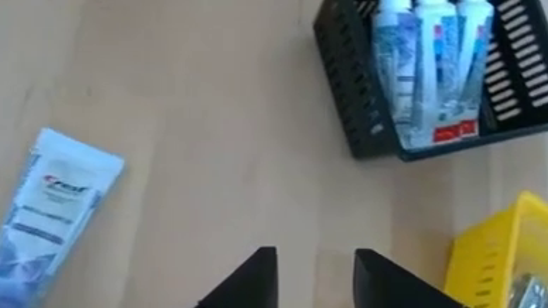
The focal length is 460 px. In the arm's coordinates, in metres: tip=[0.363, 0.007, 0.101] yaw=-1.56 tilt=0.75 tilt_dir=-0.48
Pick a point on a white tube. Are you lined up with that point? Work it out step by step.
White tube: at (33, 243)
Going straight down, the gripper lands at: (199, 295)
Gap right in the image ~ -0.070 m
Gap up in the image ~ 0.016 m
Image right, in the arm's axes = (cos(yaw), sin(yaw)) = (cos(-1.56), sin(-1.56)) = (0.011, -1.000)
Image up, in the arm's axes = (-sin(yaw), cos(yaw)) = (1.000, 0.011)
Move = gap right * image right + gap up * image up = -0.070 * (0.011, -1.000) + 0.016 * (1.000, 0.011) = (0.015, 0.070) m
New position = tip + move = (0.363, 0.007) + (0.015, 0.070) = (0.378, 0.077) m
Length of the move = sqrt(0.015**2 + 0.070**2) = 0.072 m
Lined up (within 0.02 m)? 0.072 >= 0.02, so no
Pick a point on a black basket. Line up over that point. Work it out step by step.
Black basket: at (444, 46)
Going straight down, the gripper lands at: (199, 295)
Gap right in the image ~ 0.125 m
Gap up in the image ~ 0.140 m
Image right, in the arm's axes = (cos(yaw), sin(yaw)) = (cos(-1.56), sin(-1.56)) = (0.011, -1.000)
Image up, in the arm's axes = (-sin(yaw), cos(yaw)) = (1.000, 0.011)
Move = gap right * image right + gap up * image up = 0.125 * (0.011, -1.000) + 0.140 * (1.000, 0.011) = (0.141, -0.123) m
New position = tip + move = (0.363, 0.007) + (0.141, -0.123) = (0.504, -0.116) m
Length of the move = sqrt(0.141**2 + (-0.123)**2) = 0.187 m
Lined up before moving (within 0.02 m)? 0.187 >= 0.02, so no
